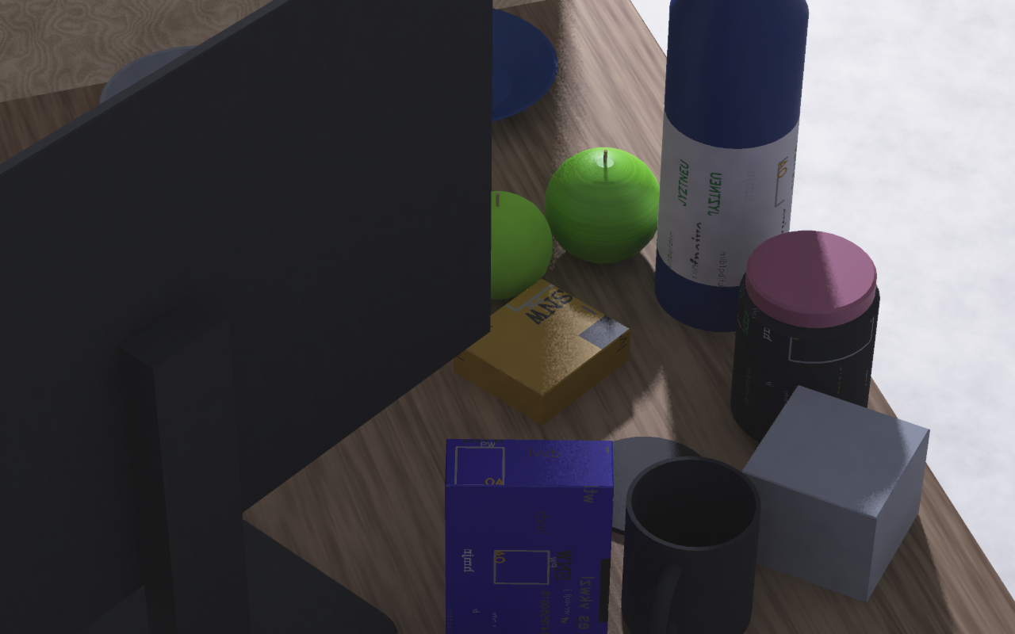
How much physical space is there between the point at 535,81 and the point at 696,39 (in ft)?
1.136

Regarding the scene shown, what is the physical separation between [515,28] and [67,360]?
2.532 feet

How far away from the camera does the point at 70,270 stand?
59.34 inches

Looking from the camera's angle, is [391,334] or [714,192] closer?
[391,334]

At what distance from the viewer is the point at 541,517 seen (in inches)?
65.88

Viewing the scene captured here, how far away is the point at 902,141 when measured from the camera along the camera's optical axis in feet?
11.809

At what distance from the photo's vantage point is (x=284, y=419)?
67.65 inches

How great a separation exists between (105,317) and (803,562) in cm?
49.7

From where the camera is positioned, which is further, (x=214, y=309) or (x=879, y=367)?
(x=879, y=367)

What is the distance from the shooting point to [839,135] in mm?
3606

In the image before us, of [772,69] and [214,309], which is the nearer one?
[214,309]

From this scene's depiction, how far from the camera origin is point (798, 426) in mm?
1827

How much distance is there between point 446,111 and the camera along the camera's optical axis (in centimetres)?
170.4

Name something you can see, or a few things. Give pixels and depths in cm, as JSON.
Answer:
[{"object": "jar", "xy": [802, 325], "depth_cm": 184.2}]

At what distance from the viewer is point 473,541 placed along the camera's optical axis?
168.6 cm

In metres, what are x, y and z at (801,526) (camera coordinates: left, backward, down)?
(-0.177, -1.802, 0.126)

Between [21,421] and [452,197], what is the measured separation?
33.1cm

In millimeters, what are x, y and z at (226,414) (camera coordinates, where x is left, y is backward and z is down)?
(153, -1623, 53)
